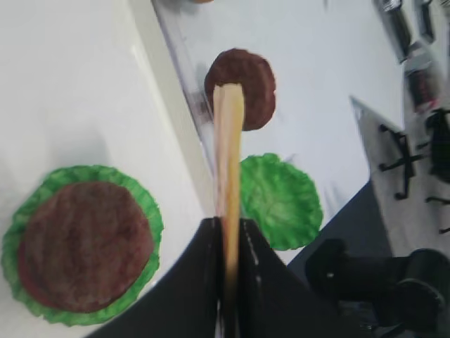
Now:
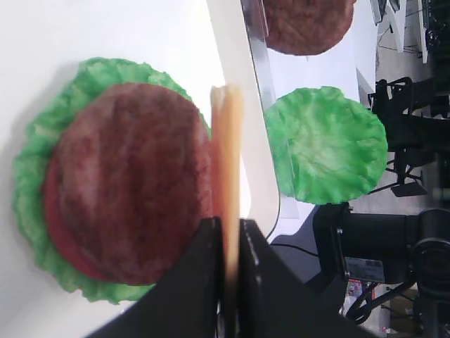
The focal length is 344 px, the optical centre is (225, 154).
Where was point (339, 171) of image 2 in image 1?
[291, 221]
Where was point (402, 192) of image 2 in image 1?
out of view
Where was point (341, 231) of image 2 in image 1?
[332, 275]
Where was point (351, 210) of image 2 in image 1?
[347, 254]
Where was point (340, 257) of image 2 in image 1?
[334, 301]
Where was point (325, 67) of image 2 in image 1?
[305, 125]
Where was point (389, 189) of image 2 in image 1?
out of view
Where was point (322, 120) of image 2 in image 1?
[270, 180]
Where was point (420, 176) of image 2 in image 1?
out of view
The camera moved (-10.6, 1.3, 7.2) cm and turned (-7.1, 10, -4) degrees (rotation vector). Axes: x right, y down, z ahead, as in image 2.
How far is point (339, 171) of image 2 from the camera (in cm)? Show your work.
In image 1: (291, 221)
Lens distortion: small
Without the rotation = (291, 221) rotated by (7.1, -10, 4) degrees = (226, 179)
Parallax in x = 226 − 339 = -113 px
Pixels from centre = 226 − 225 = 1 px
Depth = (focal length × move right − pixels from centre × move ahead) ÷ parallax = (344 × (-10.6) − 1 × 7.2) ÷ (-113) = (-3646.4 − 7.2) ÷ (-113) = -3653.6 ÷ (-113) = 32.3 cm
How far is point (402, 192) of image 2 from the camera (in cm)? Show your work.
In image 1: out of view, so can't triangulate
Depth ≈ 342.3 cm
